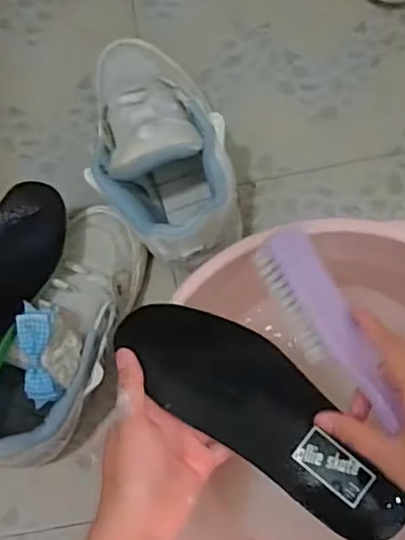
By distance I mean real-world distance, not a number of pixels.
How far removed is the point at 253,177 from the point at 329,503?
33.5 centimetres

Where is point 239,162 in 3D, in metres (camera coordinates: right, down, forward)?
(0.039, -0.108, 0.599)

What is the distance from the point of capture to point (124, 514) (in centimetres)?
35.1

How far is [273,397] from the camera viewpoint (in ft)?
1.71

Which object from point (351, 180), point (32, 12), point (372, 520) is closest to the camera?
point (372, 520)

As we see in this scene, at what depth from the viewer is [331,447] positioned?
407 mm

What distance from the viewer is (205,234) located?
0.52 m

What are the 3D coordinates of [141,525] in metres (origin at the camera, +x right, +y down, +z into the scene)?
(-0.036, 0.155, 0.354)

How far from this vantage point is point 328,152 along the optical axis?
1.981 ft

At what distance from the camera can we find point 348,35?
622mm

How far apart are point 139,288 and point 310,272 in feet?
0.75

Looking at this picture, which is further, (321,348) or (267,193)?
(267,193)

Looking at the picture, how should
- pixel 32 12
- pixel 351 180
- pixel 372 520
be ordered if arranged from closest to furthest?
pixel 372 520 → pixel 351 180 → pixel 32 12

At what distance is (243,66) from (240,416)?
1.206 ft

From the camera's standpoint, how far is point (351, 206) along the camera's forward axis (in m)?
0.58

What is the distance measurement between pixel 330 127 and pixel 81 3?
301 millimetres

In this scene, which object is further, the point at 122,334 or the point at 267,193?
the point at 267,193

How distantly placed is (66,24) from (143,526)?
53.6 centimetres

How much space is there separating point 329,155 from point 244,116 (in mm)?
100

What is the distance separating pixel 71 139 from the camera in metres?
0.66

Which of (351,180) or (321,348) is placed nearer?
(321,348)

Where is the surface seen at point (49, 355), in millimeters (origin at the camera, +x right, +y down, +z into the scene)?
(-122, 70, 491)

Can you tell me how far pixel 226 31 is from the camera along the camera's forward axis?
0.65 metres
